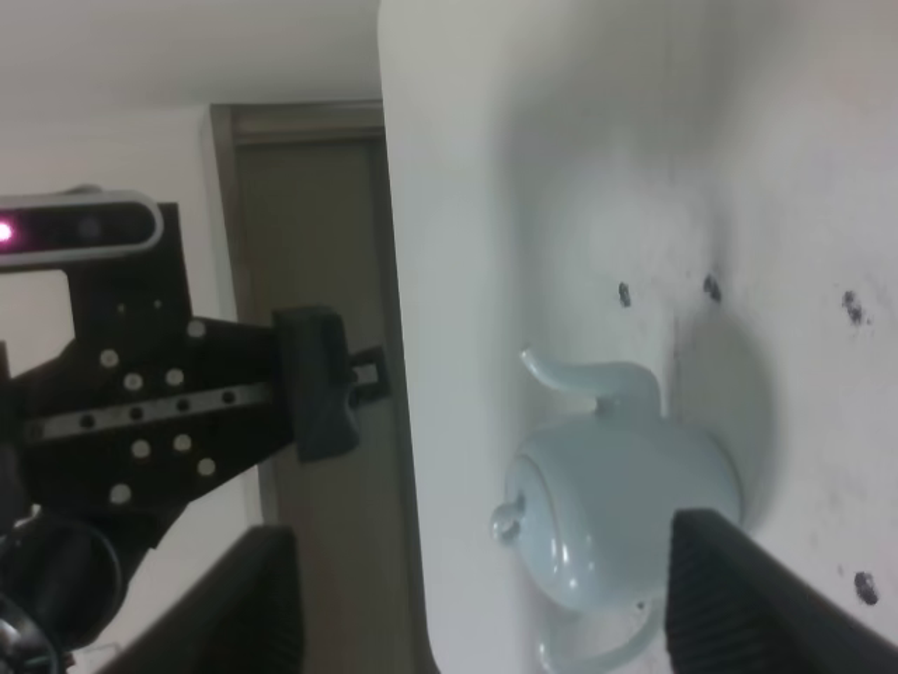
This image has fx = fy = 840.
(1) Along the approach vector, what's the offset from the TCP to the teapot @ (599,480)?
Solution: About 14.3 centimetres.
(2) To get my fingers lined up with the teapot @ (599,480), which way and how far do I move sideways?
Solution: Right 4.7 centimetres.
